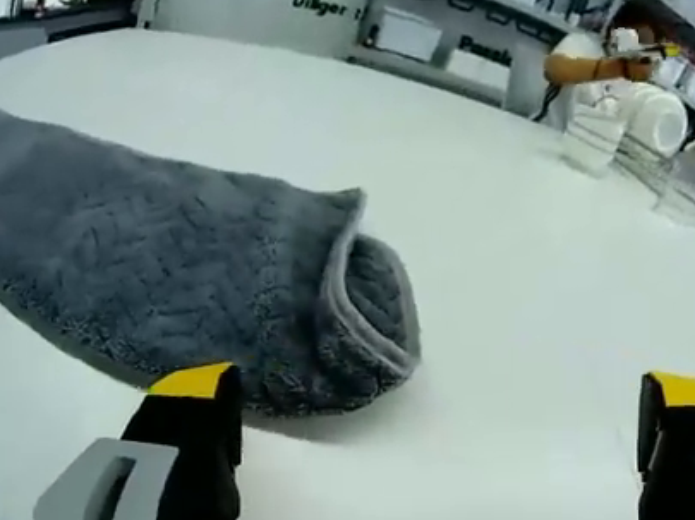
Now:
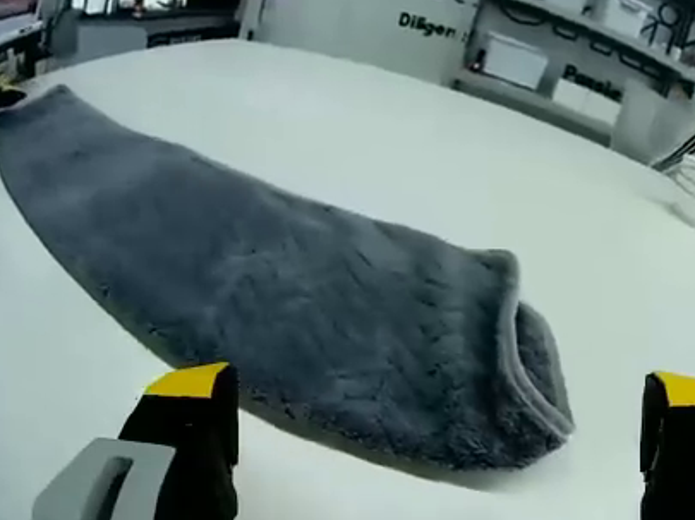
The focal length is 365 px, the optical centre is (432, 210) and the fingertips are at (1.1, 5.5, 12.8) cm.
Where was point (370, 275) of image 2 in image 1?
[205, 218]
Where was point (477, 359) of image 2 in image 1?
[306, 291]
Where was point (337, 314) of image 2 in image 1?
[168, 257]
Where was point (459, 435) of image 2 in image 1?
[272, 370]
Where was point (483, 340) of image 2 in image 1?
[317, 273]
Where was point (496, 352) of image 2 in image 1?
[321, 280]
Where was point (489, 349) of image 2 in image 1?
[319, 279]
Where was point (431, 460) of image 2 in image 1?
[249, 404]
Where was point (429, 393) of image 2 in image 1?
[247, 327]
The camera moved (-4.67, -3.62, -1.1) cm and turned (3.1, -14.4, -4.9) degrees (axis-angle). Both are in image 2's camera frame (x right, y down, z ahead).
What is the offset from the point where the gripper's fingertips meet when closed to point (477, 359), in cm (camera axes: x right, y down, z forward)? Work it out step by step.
In image 1: (306, 291)
Lens distortion: too large to triangulate
Estimated depth ≈ 18.2 cm
Right of the camera ≈ 2.4 cm
Down from the camera ≈ 7.9 cm
Offset = (right, down, depth) − fingertips = (2.4, 7.9, 18.2) − (1.1, 5.5, 12.8) = (1.3, 2.4, 5.4) cm
Is that point where the fingertips would close? no
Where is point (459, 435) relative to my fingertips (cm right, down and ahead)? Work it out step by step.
In image 1: (272, 370)
Lens distortion: too large to triangulate
Estimated depth ≈ 14.2 cm
Right of the camera ≈ 1.2 cm
Down from the camera ≈ 10.1 cm
Offset = (right, down, depth) − fingertips = (1.2, 10.1, 14.2) − (1.1, 5.5, 12.8) = (0.1, 4.6, 1.4) cm
Is that point where the fingertips would close? no
